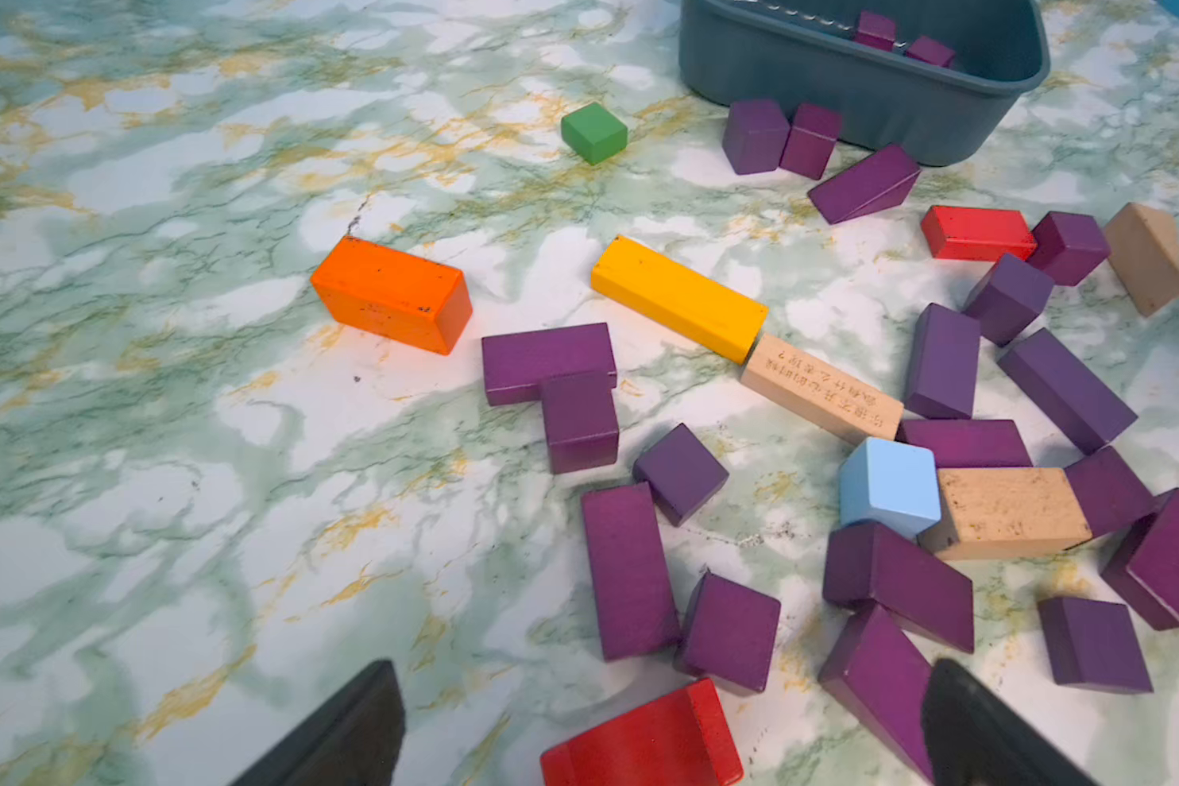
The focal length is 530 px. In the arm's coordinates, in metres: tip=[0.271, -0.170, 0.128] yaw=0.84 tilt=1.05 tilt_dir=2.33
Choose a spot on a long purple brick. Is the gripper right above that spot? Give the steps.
Long purple brick: at (628, 567)
Going straight down, the gripper lands at: (614, 719)
Error right in the picture: about 0.004 m
Error up in the picture: about 0.048 m
Picture right, in the arm's axes = (cos(yaw), sin(yaw)) = (cos(0.84), sin(0.84)) = (0.667, 0.745)
Picture up, in the arm's axes = (-sin(yaw), cos(yaw)) = (-0.745, 0.667)
Move = error right * picture right + error up * picture up = 0.004 * (0.667, 0.745) + 0.048 * (-0.745, 0.667) = (-0.033, 0.035) m
Goal = tip + move = (0.271, -0.170) + (-0.033, 0.035) = (0.238, -0.135) m
Distance to move = sqrt((-0.033)^2 + 0.035^2) = 0.048 m
Lined up (within 0.02 m)? 0.048 >= 0.02, so no
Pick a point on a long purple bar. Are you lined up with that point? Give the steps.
Long purple bar: at (962, 442)
Going straight down, the gripper lands at: (614, 719)
Error right in the picture: about 0.161 m
Error up in the picture: about 0.107 m
Picture right, in the arm's axes = (cos(yaw), sin(yaw)) = (cos(0.84), sin(0.84)) = (0.667, 0.745)
Picture up, in the arm's axes = (-sin(yaw), cos(yaw)) = (-0.745, 0.667)
Move = error right * picture right + error up * picture up = 0.161 * (0.667, 0.745) + 0.107 * (-0.745, 0.667) = (0.028, 0.191) m
Goal = tip + move = (0.271, -0.170) + (0.028, 0.191) = (0.299, 0.021) m
Distance to move = sqrt(0.028^2 + 0.191^2) = 0.193 m
Lined up (within 0.02 m)? 0.193 >= 0.02, so no
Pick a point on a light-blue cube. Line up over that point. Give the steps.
Light-blue cube: at (888, 478)
Going straight down, the gripper lands at: (614, 719)
Error right in the picture: about 0.109 m
Error up in the picture: about 0.080 m
Picture right, in the arm's axes = (cos(yaw), sin(yaw)) = (cos(0.84), sin(0.84)) = (0.667, 0.745)
Picture up, in the arm's axes = (-sin(yaw), cos(yaw)) = (-0.745, 0.667)
Move = error right * picture right + error up * picture up = 0.109 * (0.667, 0.745) + 0.080 * (-0.745, 0.667) = (0.013, 0.135) m
Goal = tip + move = (0.271, -0.170) + (0.013, 0.135) = (0.284, -0.035) m
Distance to move = sqrt(0.013^2 + 0.135^2) = 0.136 m
Lined up to begin with (within 0.02 m)? 0.136 >= 0.02, so no
